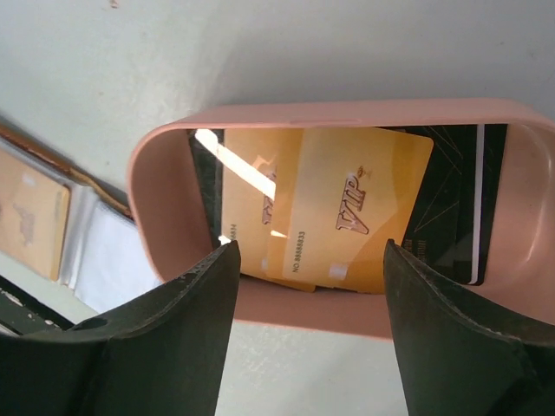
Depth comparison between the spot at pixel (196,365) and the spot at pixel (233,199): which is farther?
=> the spot at pixel (233,199)
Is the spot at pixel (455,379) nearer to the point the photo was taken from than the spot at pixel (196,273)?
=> yes
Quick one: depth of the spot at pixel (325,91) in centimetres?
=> 16.8 cm
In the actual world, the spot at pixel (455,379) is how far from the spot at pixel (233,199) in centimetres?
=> 13.5 cm
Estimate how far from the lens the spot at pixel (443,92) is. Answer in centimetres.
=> 15.1 cm
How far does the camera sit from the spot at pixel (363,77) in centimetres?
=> 16.0 cm
